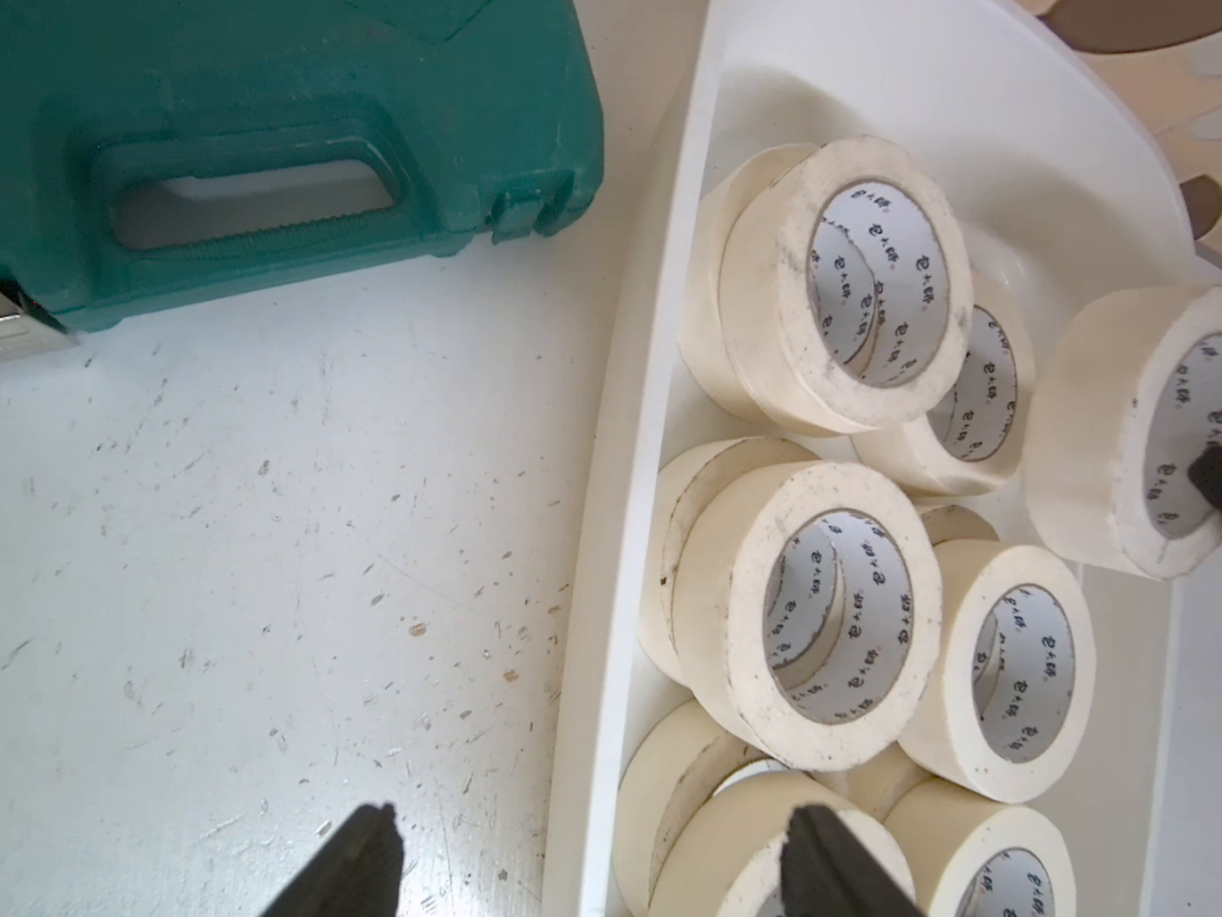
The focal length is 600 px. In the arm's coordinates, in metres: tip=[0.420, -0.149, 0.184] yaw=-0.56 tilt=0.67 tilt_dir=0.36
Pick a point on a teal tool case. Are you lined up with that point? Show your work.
Teal tool case: pixel (20, 104)
Spot straight below the gripper: (419, 650)
Offset right in the image ≈ -0.110 m
Offset up in the image ≈ 0.148 m
Image right, in the arm's axes = (cos(yaw), sin(yaw)) = (cos(-0.56), sin(-0.56)) = (0.847, -0.531)
Image up, in the arm's axes = (-sin(yaw), cos(yaw)) = (0.531, 0.847)
Move = offset right * image right + offset up * image up = -0.110 * (0.847, -0.531) + 0.148 * (0.531, 0.847) = (-0.015, 0.184) m
Target = tip + move = (0.420, -0.149) + (-0.015, 0.184) = (0.405, 0.035) m
Distance to move = sqrt((-0.015)^2 + 0.184^2) = 0.185 m
Lined up (within 0.02 m)? 0.185 >= 0.02, so no
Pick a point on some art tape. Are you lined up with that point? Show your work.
Art tape: pixel (725, 612)
Spot straight below the gripper: (419, 650)
Offset right in the image ≈ 0.095 m
Offset up in the image ≈ 0.017 m
Image right, in the arm's axes = (cos(yaw), sin(yaw)) = (cos(-0.56), sin(-0.56)) = (0.847, -0.531)
Image up, in the arm's axes = (-sin(yaw), cos(yaw)) = (0.531, 0.847)
Move = offset right * image right + offset up * image up = 0.095 * (0.847, -0.531) + 0.017 * (0.531, 0.847) = (0.089, -0.036) m
Target = tip + move = (0.420, -0.149) + (0.089, -0.036) = (0.509, -0.185) m
Distance to move = sqrt(0.089^2 + (-0.036)^2) = 0.096 m
Lined up (within 0.02 m)? 0.096 >= 0.02, so no
